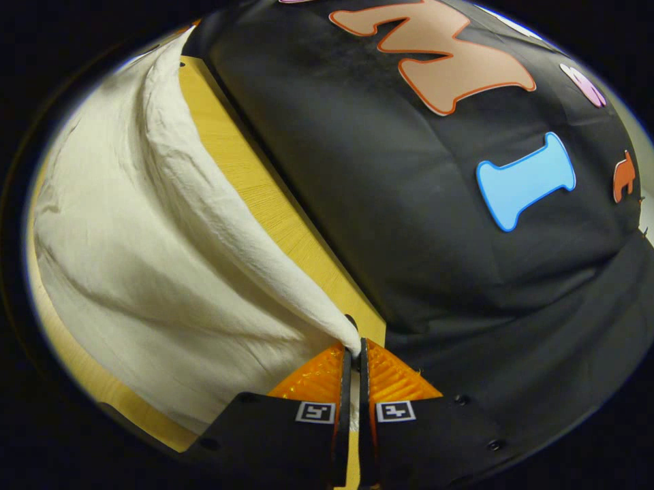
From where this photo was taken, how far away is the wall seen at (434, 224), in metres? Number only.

0.366

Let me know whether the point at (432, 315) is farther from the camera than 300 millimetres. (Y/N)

Y.

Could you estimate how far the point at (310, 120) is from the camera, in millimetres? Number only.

334

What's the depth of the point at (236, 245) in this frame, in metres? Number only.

0.104

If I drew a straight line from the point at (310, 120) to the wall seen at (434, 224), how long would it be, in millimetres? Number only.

318

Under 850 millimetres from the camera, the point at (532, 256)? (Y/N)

Y.

